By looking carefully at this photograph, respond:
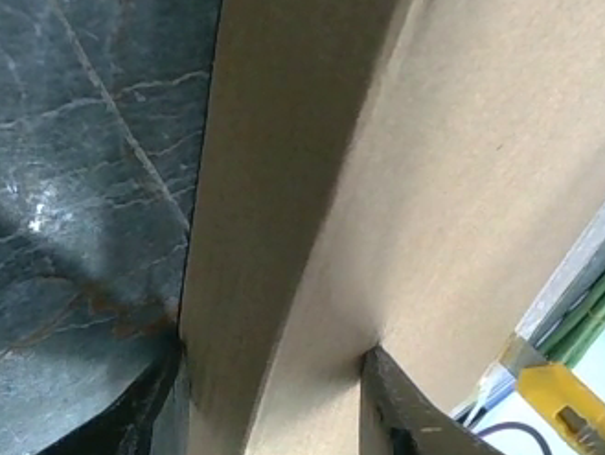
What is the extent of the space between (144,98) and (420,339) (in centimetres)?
9.0

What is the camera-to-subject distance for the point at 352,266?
0.348ft

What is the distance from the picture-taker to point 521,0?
0.085 meters

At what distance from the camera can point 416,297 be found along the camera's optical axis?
13.7cm

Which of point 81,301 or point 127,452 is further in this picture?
point 81,301

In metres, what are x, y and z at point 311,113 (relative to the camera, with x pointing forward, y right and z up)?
(0.086, 0.001, 0.013)

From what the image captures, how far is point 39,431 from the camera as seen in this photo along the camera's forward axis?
133 millimetres

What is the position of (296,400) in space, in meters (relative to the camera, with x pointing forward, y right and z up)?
(0.131, -0.001, -0.032)

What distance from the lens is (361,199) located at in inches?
3.68

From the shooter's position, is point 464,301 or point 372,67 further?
point 464,301

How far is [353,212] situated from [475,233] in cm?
4.7

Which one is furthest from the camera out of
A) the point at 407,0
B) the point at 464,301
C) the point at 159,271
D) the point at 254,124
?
the point at 464,301

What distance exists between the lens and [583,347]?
62.0cm

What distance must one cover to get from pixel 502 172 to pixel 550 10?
0.035 meters

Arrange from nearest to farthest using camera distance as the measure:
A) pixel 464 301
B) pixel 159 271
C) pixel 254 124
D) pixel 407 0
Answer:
1. pixel 407 0
2. pixel 254 124
3. pixel 159 271
4. pixel 464 301

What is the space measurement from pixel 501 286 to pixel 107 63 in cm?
12.0

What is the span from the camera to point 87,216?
101mm

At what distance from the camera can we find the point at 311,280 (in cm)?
10.1

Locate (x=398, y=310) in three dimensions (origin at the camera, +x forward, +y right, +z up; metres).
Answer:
(0.134, 0.018, -0.016)

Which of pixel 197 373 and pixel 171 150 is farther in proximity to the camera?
pixel 197 373

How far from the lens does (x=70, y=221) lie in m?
0.100

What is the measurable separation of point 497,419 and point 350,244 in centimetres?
72.6
